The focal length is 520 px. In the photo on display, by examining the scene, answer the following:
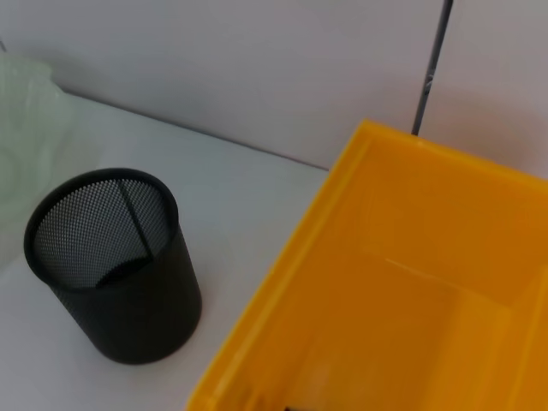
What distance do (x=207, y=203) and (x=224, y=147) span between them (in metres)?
0.063

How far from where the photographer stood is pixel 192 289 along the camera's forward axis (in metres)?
0.335

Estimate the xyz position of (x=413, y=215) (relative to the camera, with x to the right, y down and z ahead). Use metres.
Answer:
(0.090, 0.006, 0.349)

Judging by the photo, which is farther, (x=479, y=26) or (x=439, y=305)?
(x=439, y=305)

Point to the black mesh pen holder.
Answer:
[111, 266]

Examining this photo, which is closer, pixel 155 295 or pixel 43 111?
pixel 155 295

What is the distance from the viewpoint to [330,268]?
0.341 m

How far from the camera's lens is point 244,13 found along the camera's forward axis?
0.360m

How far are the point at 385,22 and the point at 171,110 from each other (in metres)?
0.226

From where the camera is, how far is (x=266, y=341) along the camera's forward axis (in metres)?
0.254

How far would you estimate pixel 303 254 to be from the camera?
10.33 inches

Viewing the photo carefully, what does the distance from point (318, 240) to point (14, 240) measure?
0.263m

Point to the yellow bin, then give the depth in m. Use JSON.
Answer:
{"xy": [403, 300], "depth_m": 0.368}

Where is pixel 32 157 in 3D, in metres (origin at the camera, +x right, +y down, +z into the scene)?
(-0.208, -0.042, 0.439)

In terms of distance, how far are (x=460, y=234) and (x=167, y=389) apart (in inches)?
8.43

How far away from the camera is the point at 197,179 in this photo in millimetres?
441

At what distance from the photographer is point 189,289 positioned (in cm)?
32.8

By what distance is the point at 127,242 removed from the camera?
1.170 ft

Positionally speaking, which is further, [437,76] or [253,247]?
[253,247]
